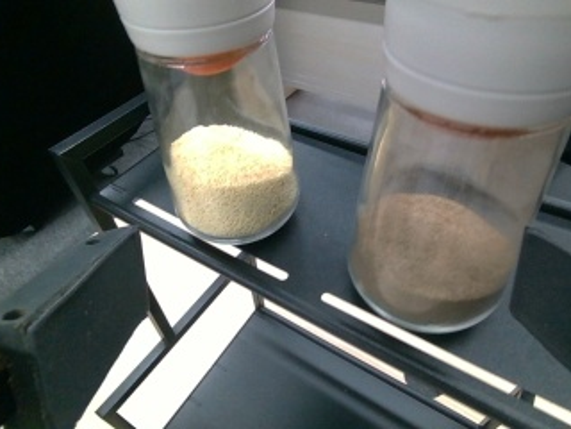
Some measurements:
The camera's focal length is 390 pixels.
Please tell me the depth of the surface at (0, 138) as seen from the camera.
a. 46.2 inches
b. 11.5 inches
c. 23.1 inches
a
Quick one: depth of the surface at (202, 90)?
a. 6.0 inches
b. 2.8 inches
a
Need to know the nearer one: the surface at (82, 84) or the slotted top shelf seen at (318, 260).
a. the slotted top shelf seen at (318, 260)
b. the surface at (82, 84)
a
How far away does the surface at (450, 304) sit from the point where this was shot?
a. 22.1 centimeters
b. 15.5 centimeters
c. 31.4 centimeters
b
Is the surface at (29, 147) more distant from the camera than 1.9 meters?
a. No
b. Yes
a
